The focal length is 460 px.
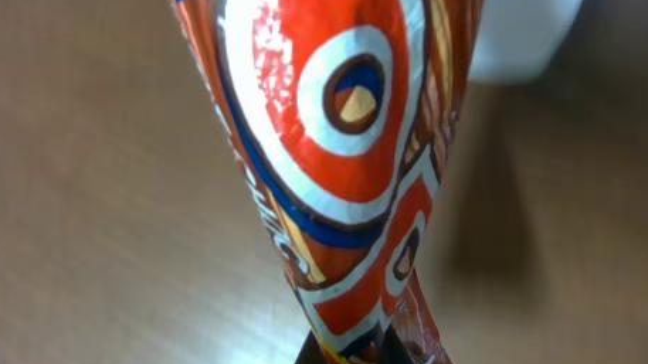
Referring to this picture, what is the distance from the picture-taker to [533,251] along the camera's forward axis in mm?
158

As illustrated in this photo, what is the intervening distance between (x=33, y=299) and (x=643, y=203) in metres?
0.255

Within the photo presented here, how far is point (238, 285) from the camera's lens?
0.616 feet

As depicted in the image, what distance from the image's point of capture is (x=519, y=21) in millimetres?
158

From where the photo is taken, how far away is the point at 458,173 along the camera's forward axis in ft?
0.542

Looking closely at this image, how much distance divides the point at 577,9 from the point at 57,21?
0.213 meters

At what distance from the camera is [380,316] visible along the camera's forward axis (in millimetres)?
64

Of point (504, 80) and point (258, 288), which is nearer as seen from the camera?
point (504, 80)

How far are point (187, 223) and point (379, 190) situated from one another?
0.506ft

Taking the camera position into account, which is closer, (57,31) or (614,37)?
(614,37)

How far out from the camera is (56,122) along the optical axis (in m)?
0.210

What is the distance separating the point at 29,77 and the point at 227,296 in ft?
0.446

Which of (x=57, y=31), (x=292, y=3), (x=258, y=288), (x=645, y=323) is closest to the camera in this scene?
(x=292, y=3)

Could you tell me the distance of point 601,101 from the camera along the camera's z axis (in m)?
0.153

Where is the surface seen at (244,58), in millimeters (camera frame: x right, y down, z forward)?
(-8, -13, 47)

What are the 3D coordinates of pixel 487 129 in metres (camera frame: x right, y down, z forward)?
(0.058, -0.019, 0.162)

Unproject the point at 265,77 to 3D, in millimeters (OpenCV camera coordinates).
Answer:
(-6, -11, 48)

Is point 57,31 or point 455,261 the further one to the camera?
point 57,31

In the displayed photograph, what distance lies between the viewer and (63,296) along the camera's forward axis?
0.210 meters

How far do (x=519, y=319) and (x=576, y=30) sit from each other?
103 mm

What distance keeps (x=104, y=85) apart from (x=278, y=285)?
0.378 ft

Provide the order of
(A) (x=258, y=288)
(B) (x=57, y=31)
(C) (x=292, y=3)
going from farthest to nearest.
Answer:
(B) (x=57, y=31) → (A) (x=258, y=288) → (C) (x=292, y=3)

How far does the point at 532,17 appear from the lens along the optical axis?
157 millimetres
